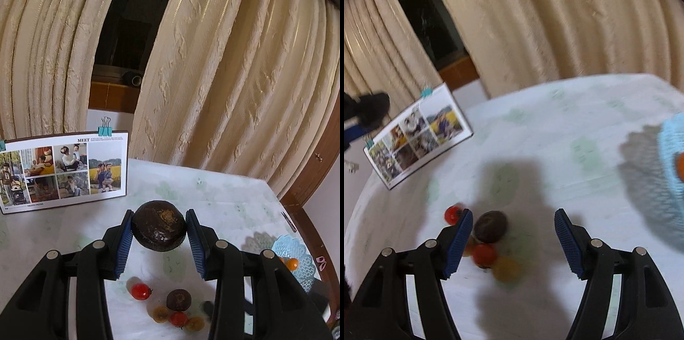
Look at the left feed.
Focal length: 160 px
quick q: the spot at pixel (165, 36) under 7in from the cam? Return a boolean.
false
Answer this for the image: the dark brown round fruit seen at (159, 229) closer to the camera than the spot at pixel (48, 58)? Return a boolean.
true
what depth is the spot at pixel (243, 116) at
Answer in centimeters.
64.2
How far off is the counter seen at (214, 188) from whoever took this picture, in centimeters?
47.3
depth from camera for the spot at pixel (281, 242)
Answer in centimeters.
31.2
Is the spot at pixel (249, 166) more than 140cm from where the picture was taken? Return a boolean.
false
